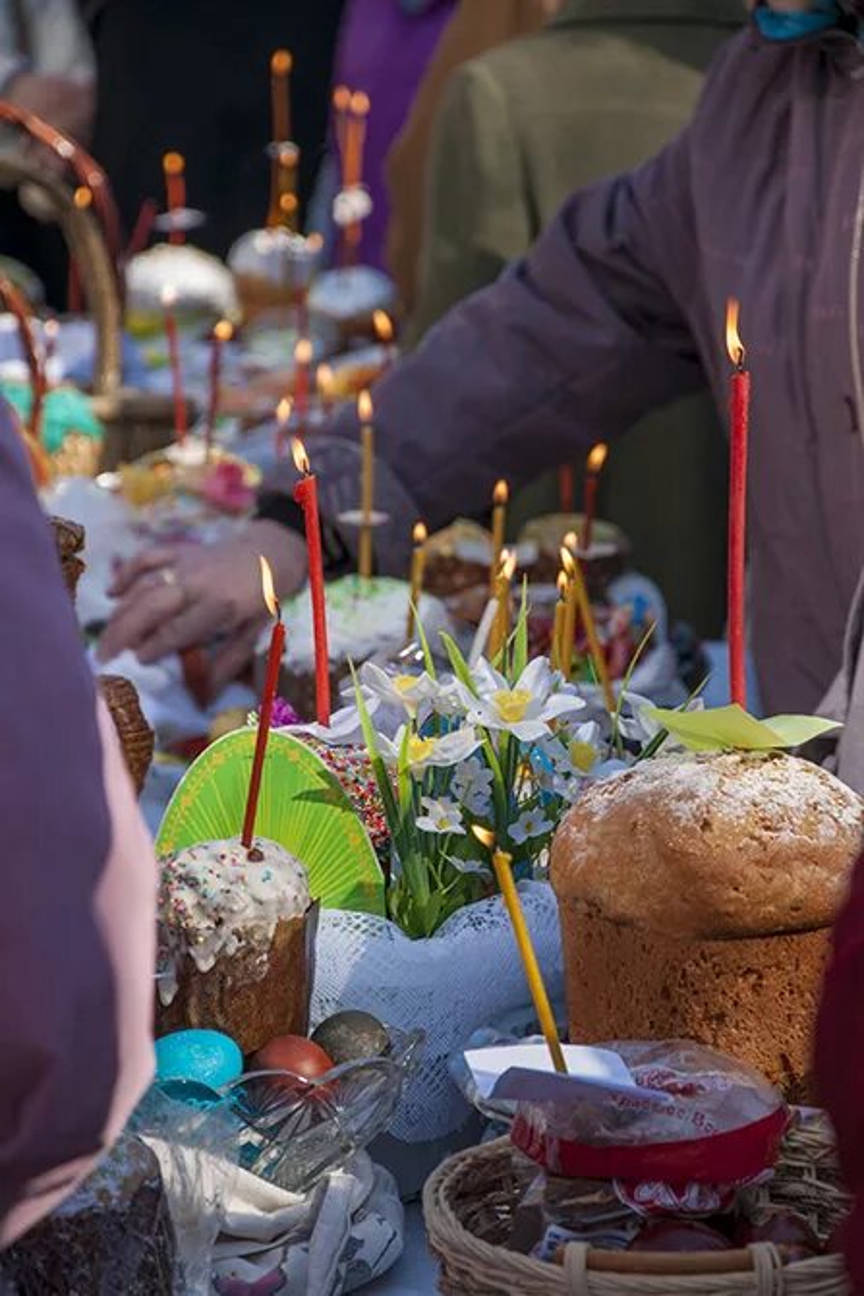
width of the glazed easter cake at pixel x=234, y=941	0.07m
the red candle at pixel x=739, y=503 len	0.21m
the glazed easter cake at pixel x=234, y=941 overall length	0.11m
